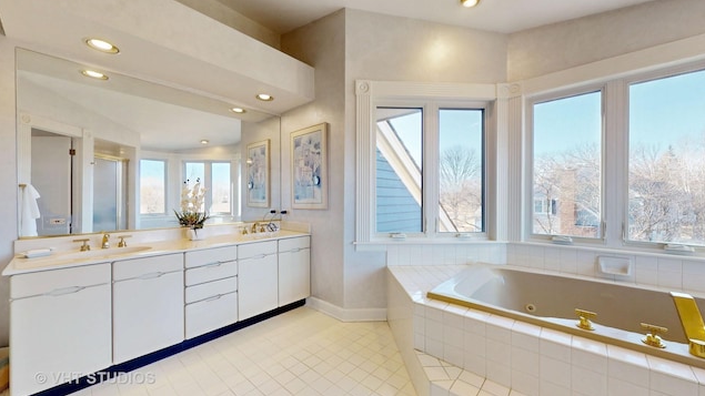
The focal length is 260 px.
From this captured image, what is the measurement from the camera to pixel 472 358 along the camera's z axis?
1.42m

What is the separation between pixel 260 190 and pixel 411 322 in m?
2.11

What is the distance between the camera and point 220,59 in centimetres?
197

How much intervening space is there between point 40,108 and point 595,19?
13.9ft

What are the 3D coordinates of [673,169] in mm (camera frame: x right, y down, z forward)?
(2369, -213, 1956)

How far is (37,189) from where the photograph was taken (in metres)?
1.75

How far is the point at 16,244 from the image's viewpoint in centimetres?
165

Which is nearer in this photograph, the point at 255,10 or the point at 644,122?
the point at 644,122

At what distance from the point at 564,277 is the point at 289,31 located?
3525 mm

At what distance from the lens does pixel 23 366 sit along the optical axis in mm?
1352

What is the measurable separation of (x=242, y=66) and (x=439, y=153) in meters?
1.89

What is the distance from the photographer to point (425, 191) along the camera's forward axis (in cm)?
257

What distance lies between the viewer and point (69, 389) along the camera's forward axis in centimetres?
154

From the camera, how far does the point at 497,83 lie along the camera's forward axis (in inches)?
99.4

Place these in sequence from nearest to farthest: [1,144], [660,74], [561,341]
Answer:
[561,341] < [1,144] < [660,74]

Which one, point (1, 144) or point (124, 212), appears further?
point (124, 212)

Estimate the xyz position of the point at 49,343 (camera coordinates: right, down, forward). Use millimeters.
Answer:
(-1627, 780, 1410)

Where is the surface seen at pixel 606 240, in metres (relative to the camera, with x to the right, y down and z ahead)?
(2.09, 0.35, 2.17)

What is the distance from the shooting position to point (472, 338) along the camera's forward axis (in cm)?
143

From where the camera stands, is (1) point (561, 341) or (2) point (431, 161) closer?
(1) point (561, 341)

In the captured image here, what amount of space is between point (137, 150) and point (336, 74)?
184 cm

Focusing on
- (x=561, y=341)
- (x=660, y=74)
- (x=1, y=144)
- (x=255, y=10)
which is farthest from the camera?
(x=255, y=10)

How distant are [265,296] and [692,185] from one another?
3401mm
